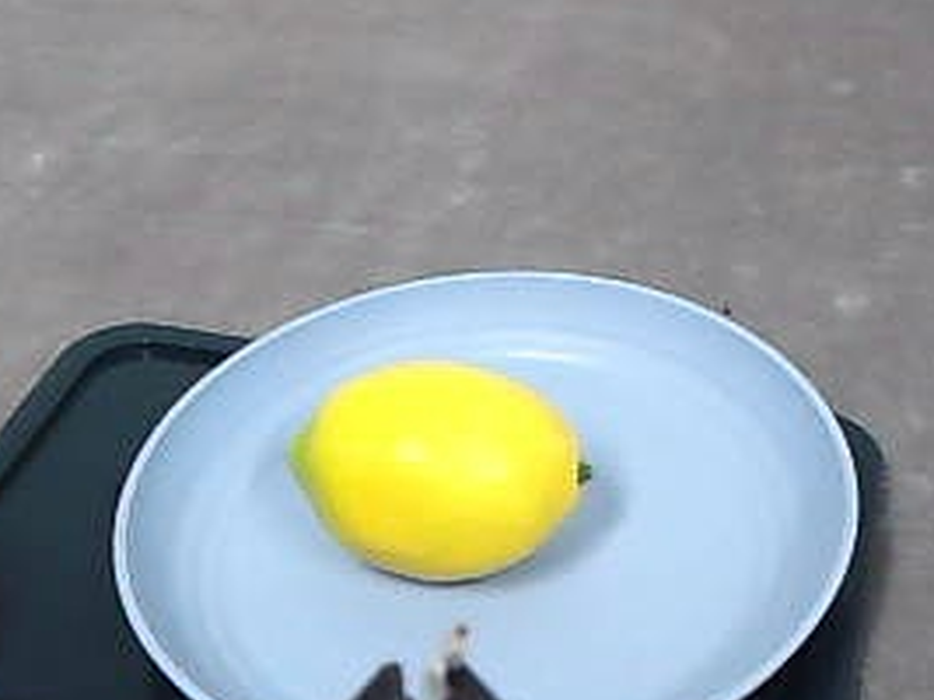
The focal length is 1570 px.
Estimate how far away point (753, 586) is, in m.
0.41
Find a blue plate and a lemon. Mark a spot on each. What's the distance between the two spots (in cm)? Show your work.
Blue plate: at (694, 565), depth ≈ 42.3 cm
Lemon: at (439, 467), depth ≈ 39.7 cm
Offset in the image plane ≈ 7.4 cm
Depth offset = 42.3 − 39.7 = 2.6 cm
Distance = √(offset in the image plane² + depth offset²) = √(7.4² + 2.6²) = 7.8 cm
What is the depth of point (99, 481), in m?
0.48
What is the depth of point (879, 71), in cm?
64.9
